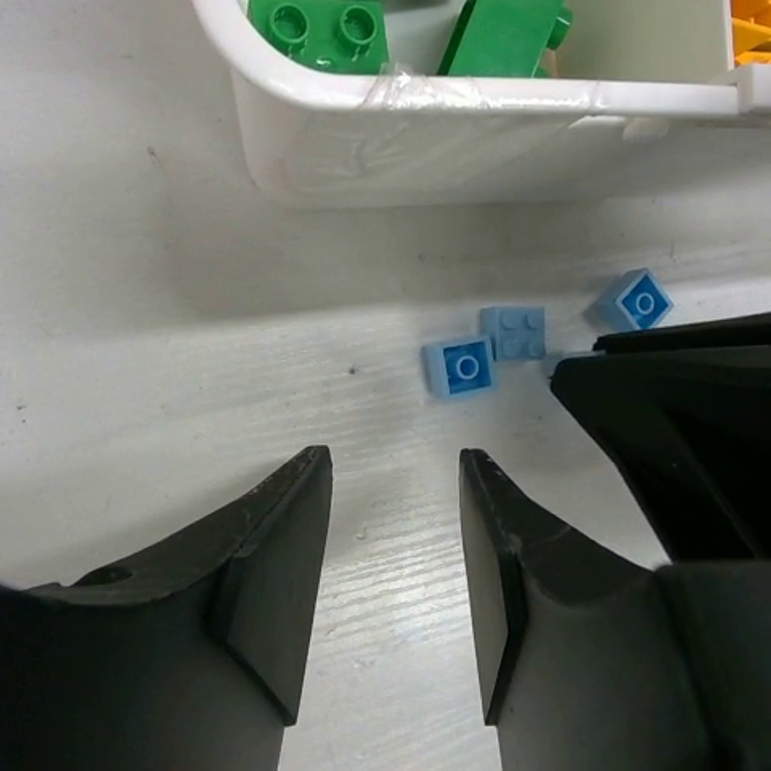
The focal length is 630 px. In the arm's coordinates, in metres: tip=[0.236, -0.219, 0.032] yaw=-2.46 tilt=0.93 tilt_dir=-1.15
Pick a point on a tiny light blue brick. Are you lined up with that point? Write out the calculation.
Tiny light blue brick: pixel (636, 304)
Where the gripper would land if lowered straight down: (374, 452)
Offset right in the image ≈ 0.079 m
Offset up in the image ≈ 0.043 m
Image right, in the arm's axes = (cos(yaw), sin(yaw)) = (cos(-2.46), sin(-2.46)) = (-0.777, -0.630)
Image up, in the arm's axes = (-sin(yaw), cos(yaw)) = (0.630, -0.777)
Move = offset right × image right + offset up × image up = 0.079 × (-0.777, -0.630) + 0.043 × (0.630, -0.777) = (-0.034, -0.083) m
Target = tip + move = (0.236, -0.219) + (-0.034, -0.083) = (0.202, -0.302) m
Length of the move = √((-0.034)² + (-0.083)²) = 0.090 m
Lined up (within 0.02 m)? 0.090 ≥ 0.02, so no
